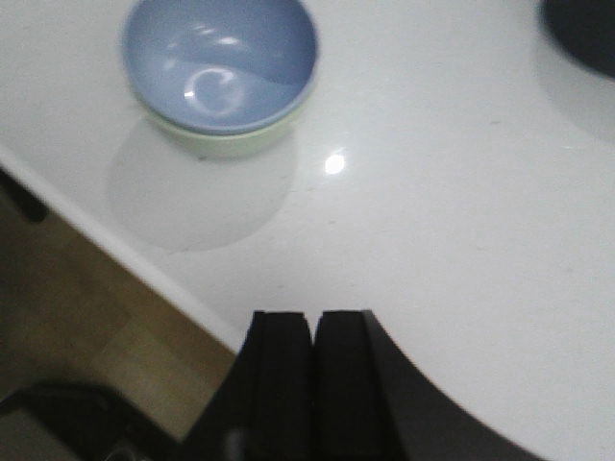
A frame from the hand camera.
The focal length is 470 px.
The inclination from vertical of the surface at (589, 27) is 5°.
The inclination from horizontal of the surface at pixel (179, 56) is 62°.
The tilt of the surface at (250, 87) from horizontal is 27°.
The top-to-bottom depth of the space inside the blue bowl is 61 mm.
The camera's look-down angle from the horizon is 65°.
